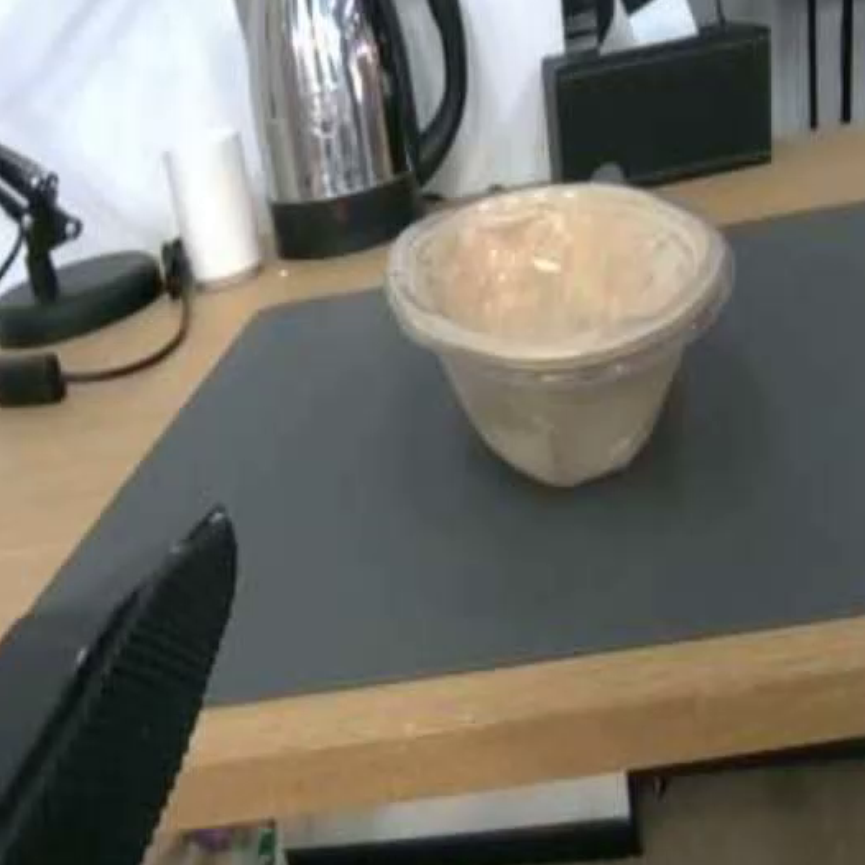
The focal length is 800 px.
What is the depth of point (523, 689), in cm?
24.1
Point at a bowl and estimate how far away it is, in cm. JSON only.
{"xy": [558, 300], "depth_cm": 41.8}
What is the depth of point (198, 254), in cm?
70.9
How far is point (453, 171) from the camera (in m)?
0.865
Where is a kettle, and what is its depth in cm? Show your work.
Location: (349, 155)
Edge pixels: (250, 78), (465, 71)
Size in pixels = √((465 - 250)² + (78 - 71)²) = 215 px
Actual size ≈ 20.0 cm
Distance from the camera = focal length × actual size / size in pixels = 800 × 20.0 / 215 = 74.4 cm
